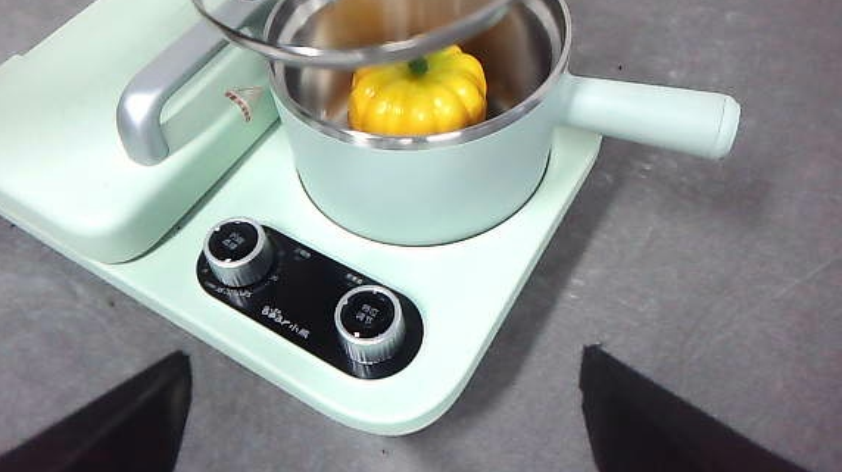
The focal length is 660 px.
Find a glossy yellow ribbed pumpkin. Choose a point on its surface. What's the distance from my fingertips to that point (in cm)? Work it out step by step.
Where the fingertips would meet: at (388, 371), depth: about 12.3 cm
Glossy yellow ribbed pumpkin: at (434, 93), depth: about 35.7 cm
Forward = object depth - fingertip depth = 35.7 - 12.3 = 23.4 cm
Right of the fingertips: about 2.7 cm
Down from the fingertips: about -9.4 cm
Distance = sqrt(forward^2 + right^2 + down^2) = sqrt(23.4^2 + 2.7^2 + (-9.4)^2) = 25.4 cm
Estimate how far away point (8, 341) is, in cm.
41.2
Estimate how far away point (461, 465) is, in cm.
34.4
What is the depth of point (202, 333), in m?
0.347
